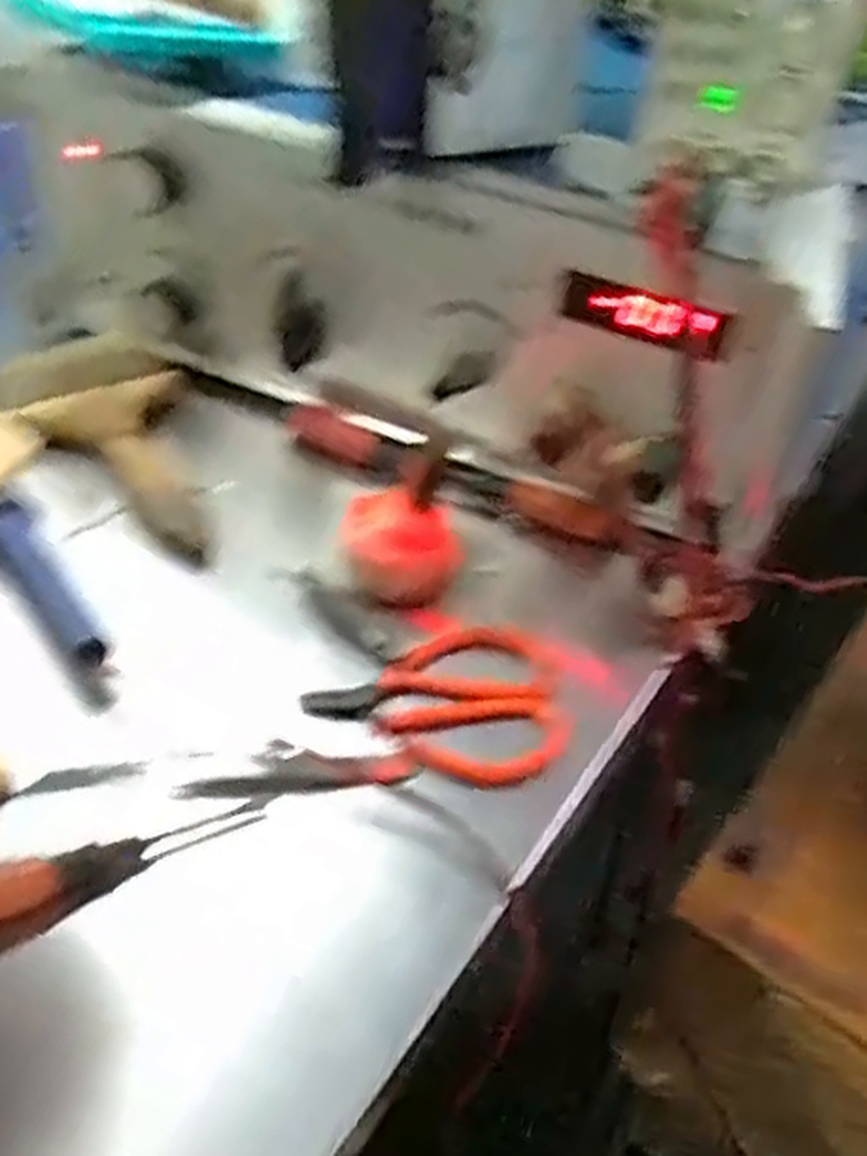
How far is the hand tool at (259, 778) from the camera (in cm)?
40.9
